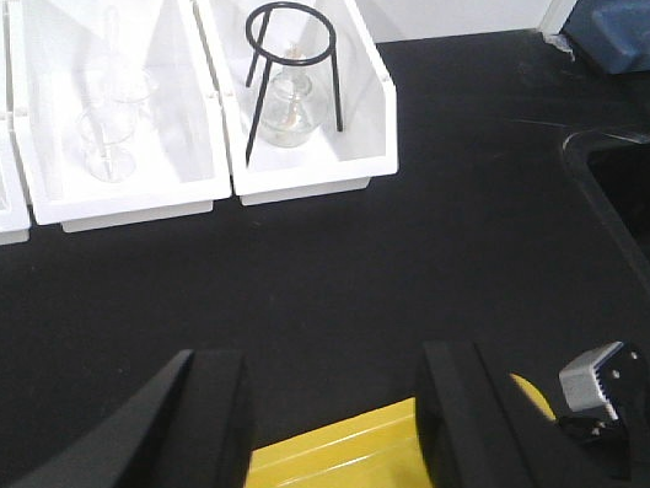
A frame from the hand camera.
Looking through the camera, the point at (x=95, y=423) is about 47 centimetres away.
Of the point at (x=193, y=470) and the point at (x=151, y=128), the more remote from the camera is the point at (x=151, y=128).
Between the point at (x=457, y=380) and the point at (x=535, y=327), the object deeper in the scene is the point at (x=535, y=327).
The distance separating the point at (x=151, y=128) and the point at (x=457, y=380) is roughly 56 centimetres.
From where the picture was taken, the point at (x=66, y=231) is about 54 centimetres away.
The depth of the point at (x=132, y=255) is 54 centimetres.
